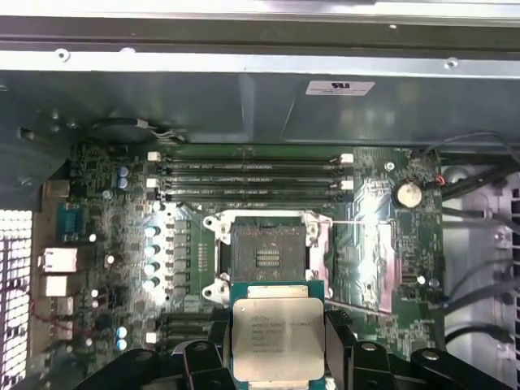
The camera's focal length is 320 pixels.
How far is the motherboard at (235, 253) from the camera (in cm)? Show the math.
True span ≈ 30.5 cm
Opposite edges: (44, 261), (442, 246)
Apparent span = √((442 - 44)² + (261 - 246)²) = 398 px
Distance from the camera = focal length × true span / apparent span = 320 × 30.5 / 398 = 24.5 cm
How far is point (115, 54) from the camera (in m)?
0.112
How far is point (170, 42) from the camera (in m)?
0.113
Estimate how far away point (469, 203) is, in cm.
28.1
